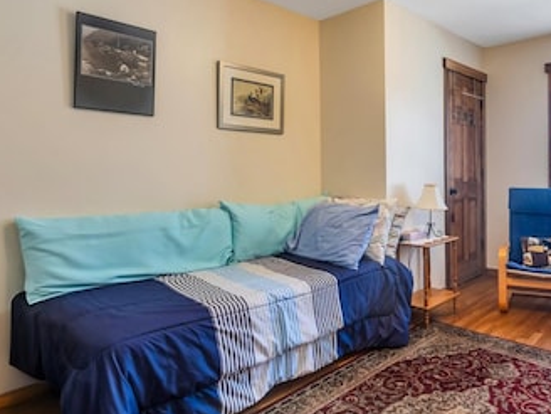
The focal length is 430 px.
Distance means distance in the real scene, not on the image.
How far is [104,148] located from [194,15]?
3.51ft

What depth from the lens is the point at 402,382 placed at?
2.34 meters

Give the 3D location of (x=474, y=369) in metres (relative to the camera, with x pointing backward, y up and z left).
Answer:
(-2.38, -0.93, -1.16)

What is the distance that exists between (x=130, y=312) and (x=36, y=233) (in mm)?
723

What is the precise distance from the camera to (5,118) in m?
2.42

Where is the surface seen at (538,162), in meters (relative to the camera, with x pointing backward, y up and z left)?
(-3.82, 0.44, -2.63)

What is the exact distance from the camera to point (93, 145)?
2676 millimetres

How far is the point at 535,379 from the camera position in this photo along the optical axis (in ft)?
7.19

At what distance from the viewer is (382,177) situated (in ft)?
10.6

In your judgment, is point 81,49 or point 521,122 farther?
point 521,122

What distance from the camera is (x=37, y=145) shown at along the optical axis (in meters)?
2.52

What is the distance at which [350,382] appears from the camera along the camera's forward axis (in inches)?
94.4

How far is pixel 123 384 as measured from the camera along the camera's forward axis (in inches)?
69.4

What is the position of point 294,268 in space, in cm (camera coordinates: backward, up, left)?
(-268, -36, -15)

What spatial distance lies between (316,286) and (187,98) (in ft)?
5.07

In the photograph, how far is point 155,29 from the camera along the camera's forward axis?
110 inches

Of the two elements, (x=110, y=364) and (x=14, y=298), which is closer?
(x=110, y=364)

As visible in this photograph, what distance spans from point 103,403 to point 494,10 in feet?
11.9

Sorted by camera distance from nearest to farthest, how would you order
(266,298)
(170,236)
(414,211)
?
(266,298), (170,236), (414,211)

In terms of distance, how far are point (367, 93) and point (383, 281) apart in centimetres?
151

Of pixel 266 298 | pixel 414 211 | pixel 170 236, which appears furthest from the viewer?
pixel 414 211

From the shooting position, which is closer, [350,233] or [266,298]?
[266,298]

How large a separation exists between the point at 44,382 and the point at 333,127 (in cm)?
252
